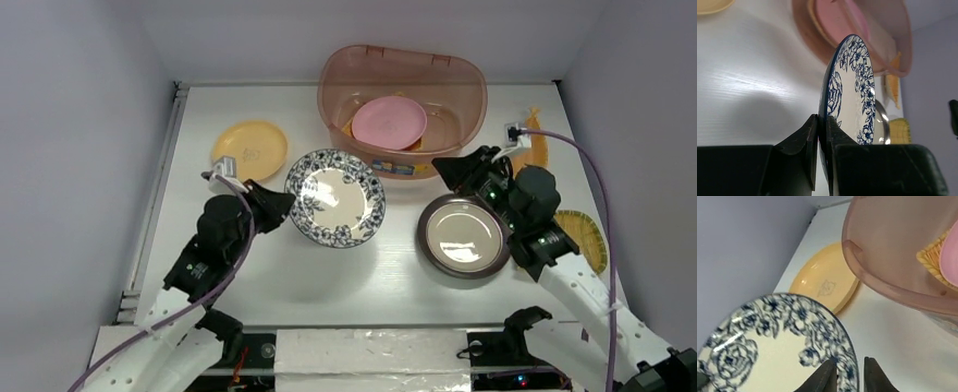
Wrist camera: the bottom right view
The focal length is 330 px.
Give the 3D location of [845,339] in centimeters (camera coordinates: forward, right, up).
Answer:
(30.3, 1.7, -4.2)

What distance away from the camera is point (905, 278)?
42.7 centimetres

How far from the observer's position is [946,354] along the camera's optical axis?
40.3 centimetres

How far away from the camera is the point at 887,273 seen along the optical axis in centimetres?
40.2

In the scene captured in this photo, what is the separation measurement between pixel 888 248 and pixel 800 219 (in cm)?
55.2

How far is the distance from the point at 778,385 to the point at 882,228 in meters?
0.25

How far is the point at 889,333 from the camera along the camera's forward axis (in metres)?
0.49

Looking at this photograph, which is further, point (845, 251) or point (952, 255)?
point (952, 255)

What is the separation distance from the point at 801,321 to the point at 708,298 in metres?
0.52

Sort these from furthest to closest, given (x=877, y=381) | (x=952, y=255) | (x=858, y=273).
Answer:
(x=952, y=255) → (x=858, y=273) → (x=877, y=381)

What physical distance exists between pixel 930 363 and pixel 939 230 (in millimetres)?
218

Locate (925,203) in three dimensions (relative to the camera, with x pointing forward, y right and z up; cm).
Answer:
(50.2, 15.0, 13.6)

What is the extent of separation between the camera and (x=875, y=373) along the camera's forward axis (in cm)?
11.8

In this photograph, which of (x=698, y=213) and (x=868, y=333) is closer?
(x=868, y=333)

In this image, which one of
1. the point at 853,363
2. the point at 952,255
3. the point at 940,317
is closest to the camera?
the point at 853,363

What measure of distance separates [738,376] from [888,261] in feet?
0.75

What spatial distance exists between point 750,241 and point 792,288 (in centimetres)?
22.0

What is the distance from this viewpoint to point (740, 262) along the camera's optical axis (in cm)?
85.5

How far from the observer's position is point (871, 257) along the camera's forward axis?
16.02 inches

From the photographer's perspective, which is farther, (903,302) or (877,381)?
(903,302)

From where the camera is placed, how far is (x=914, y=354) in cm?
43.7

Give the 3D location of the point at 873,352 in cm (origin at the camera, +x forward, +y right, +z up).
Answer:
(49.3, 7.1, -8.8)

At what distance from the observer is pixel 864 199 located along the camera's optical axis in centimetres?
45.5
